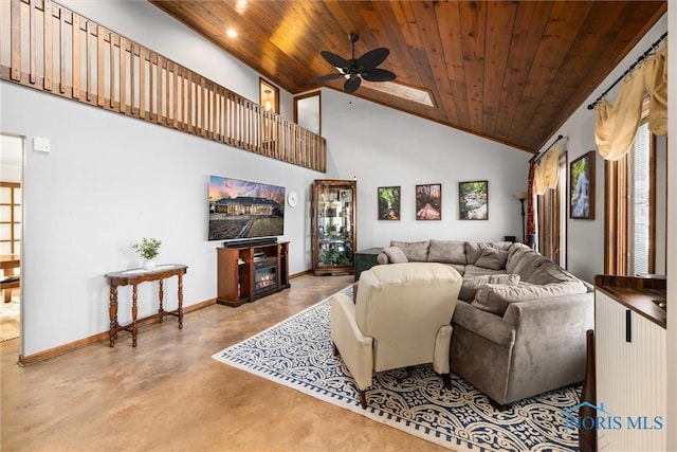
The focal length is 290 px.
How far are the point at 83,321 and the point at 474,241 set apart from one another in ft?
21.0

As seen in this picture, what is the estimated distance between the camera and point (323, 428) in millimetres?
1854

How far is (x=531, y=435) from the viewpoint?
178 cm

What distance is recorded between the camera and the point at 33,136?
8.72 ft

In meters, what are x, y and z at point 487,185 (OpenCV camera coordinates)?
(3.17, -0.86, 6.20)

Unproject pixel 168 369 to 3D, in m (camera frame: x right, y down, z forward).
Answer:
(-1.50, 1.27, 2.57)

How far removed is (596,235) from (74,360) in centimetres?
516

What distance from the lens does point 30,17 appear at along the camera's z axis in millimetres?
2637

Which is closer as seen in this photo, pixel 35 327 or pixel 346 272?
pixel 35 327

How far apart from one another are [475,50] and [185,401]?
12.6ft

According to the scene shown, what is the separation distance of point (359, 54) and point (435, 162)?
3.07m

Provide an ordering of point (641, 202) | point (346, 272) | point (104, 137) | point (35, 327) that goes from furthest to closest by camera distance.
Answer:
1. point (346, 272)
2. point (104, 137)
3. point (35, 327)
4. point (641, 202)

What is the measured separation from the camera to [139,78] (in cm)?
366

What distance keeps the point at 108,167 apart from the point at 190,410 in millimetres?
2745

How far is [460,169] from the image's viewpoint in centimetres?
639

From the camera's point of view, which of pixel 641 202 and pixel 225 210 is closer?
pixel 641 202

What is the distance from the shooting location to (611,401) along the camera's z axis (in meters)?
1.33

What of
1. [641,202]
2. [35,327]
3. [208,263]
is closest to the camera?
[641,202]

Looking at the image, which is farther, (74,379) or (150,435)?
(74,379)

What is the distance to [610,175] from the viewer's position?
257 cm

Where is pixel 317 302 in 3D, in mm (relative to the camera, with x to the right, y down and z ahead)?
(-331, 1221, 4656)

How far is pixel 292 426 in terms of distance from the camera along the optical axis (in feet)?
6.15

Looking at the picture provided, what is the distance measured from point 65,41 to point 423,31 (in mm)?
3888
